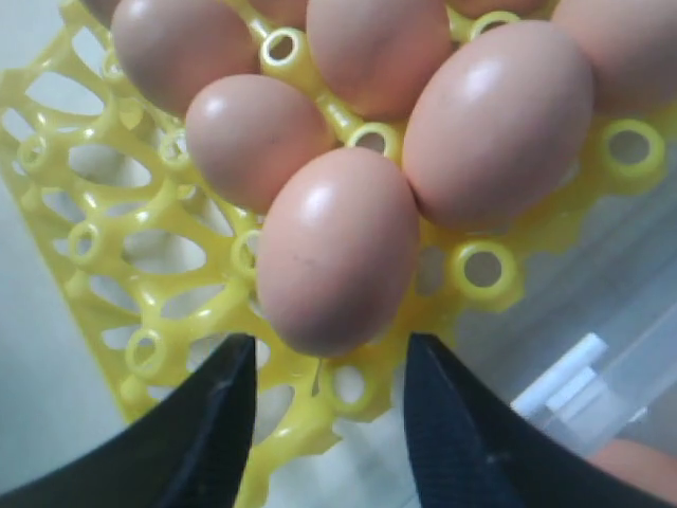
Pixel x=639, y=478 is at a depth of 130 mm.
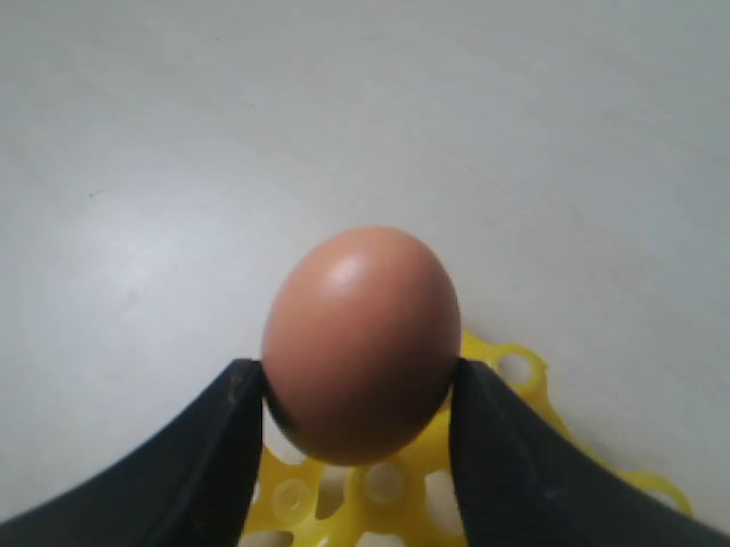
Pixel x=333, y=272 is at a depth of 108 mm.
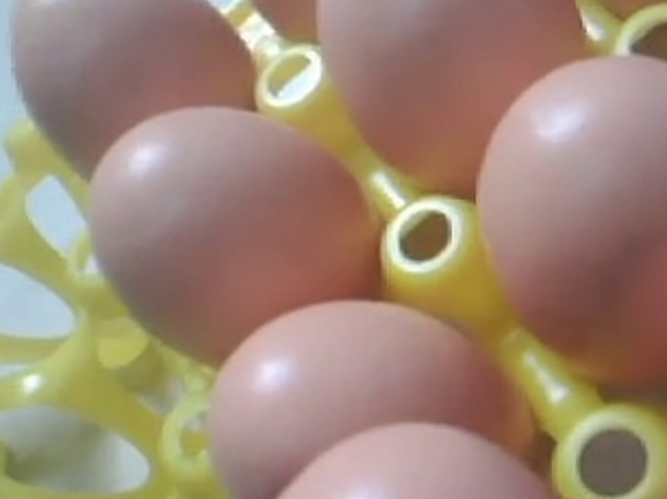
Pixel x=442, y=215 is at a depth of 169 mm.
